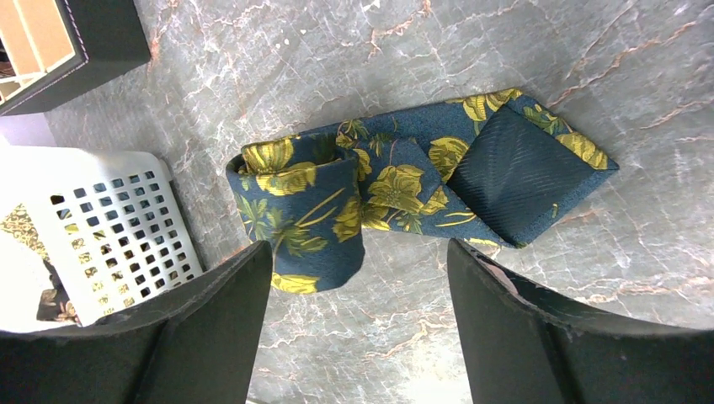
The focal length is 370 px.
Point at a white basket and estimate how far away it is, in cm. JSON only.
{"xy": [100, 202], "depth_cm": 25.3}
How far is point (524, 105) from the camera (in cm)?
14.7
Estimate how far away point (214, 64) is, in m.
0.244
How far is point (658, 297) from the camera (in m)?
0.148
